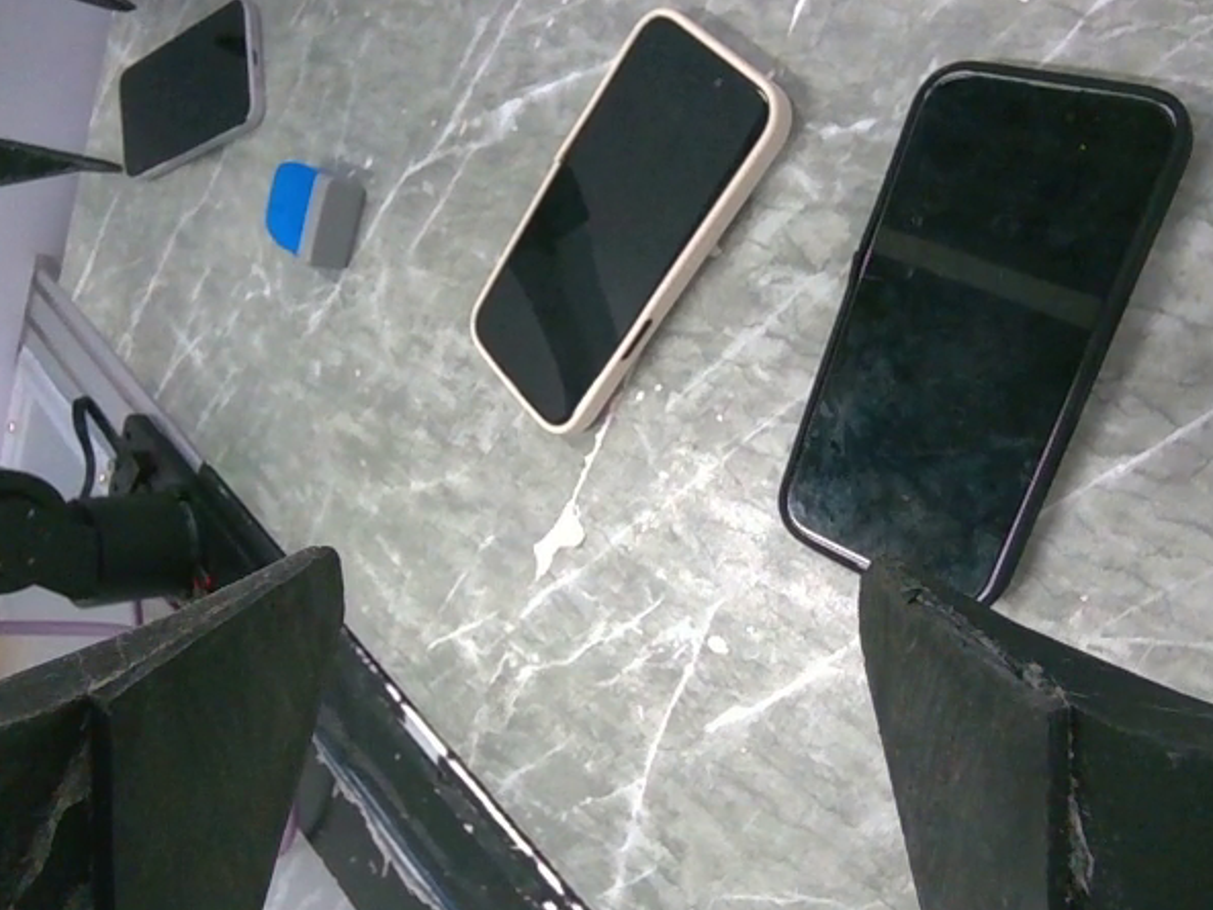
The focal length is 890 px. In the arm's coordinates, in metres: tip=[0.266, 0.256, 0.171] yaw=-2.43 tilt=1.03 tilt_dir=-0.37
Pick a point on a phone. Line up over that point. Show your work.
Phone: pixel (676, 135)
Spot straight below the gripper: (923, 517)
Error right in the picture ≈ -0.086 m
Error up in the picture ≈ 0.130 m
Picture right, in the arm's axes = (cos(yaw), sin(yaw)) = (cos(-2.43), sin(-2.43)) = (-0.757, -0.653)
Picture up, in the arm's axes = (-sin(yaw), cos(yaw)) = (0.653, -0.757)
Move = error right × picture right + error up × picture up = -0.086 × (-0.757, -0.653) + 0.130 × (0.653, -0.757) = (0.150, -0.042) m
New position = tip + move = (0.266, 0.256) + (0.150, -0.042) = (0.416, 0.214) m
Length of the move = √(0.150² + (-0.042)²) = 0.156 m
Lined up before the move (within 0.02 m)? 0.156 ≥ 0.02, so no
